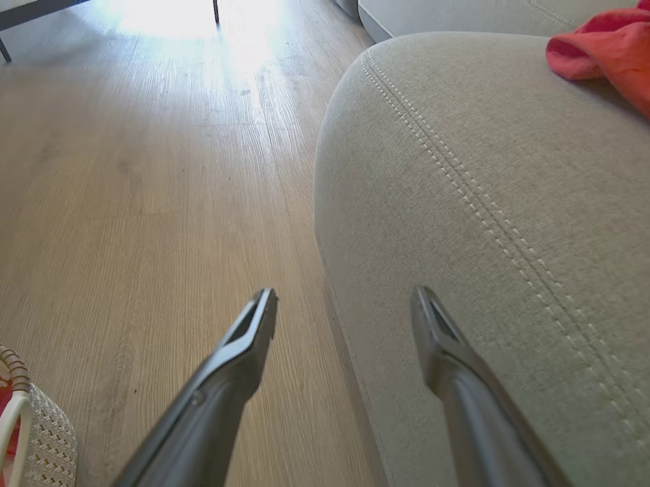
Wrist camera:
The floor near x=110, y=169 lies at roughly 68.1 centimetres from the camera.
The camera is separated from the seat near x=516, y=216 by 14.1 centimetres.
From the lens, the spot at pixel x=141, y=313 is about 47.7 centimetres away.
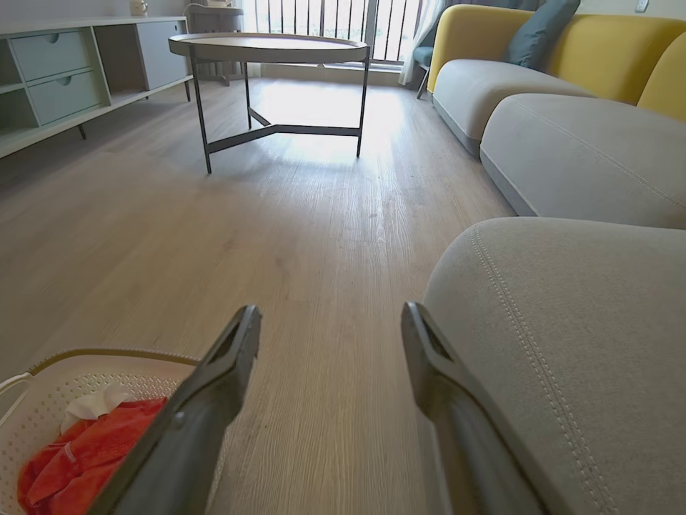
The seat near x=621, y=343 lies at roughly 28.8 centimetres from the camera.
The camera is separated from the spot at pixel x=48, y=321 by 74.4 centimetres.
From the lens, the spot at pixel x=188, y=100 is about 239.4 centimetres away.
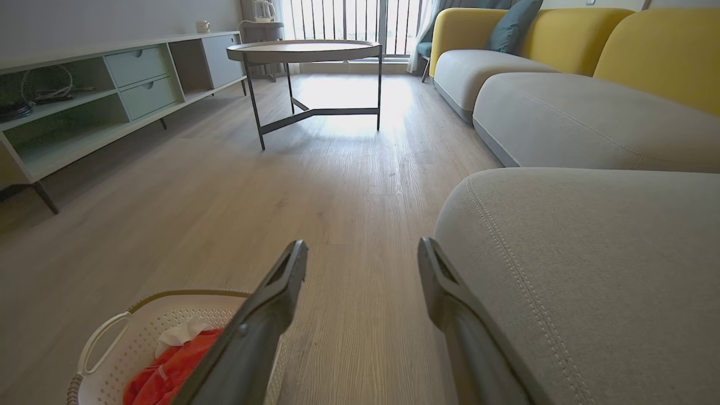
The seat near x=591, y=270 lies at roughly 26.8 centimetres from the camera.
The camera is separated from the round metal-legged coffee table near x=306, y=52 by 122.8 centimetres.
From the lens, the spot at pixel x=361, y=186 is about 113.3 centimetres away.
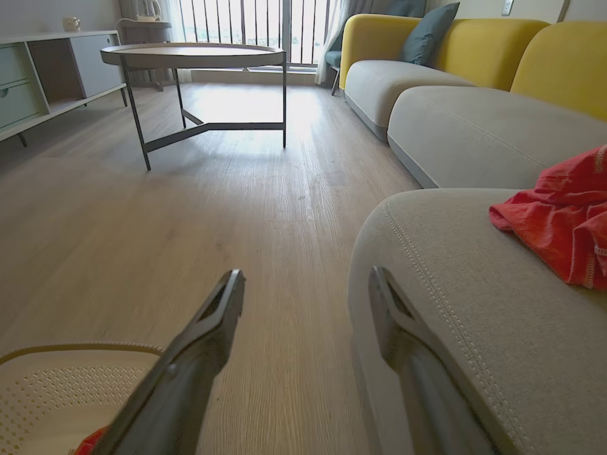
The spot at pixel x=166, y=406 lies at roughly 6.4 centimetres from the camera.
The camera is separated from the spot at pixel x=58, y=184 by 125.9 centimetres.
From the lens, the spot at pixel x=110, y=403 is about 48.2 centimetres away.
